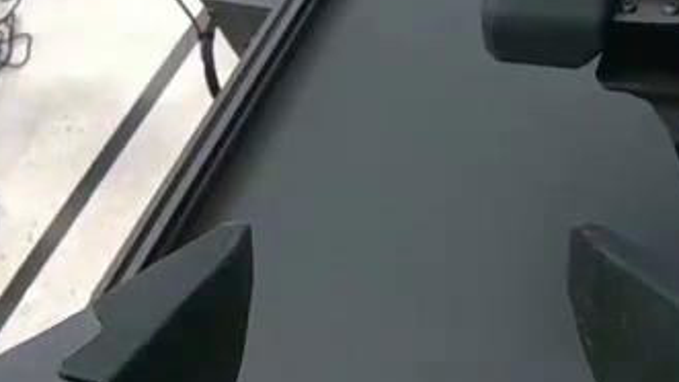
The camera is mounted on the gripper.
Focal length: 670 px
Estimate the real-world distance between the spot at x=620, y=288 and the spot at x=29, y=259. [mm] Just the number. 1769
So is the spot at x=411, y=368 further from the camera than 130 mm, would you say? Reply YES or NO. YES.
Am I right that the spot at x=591, y=157 is closer to the camera than the spot at x=29, y=259, or not? Reply YES or NO. YES.
What's the range from the camera to the spot at x=620, y=288 (mm)? Just the number. 90
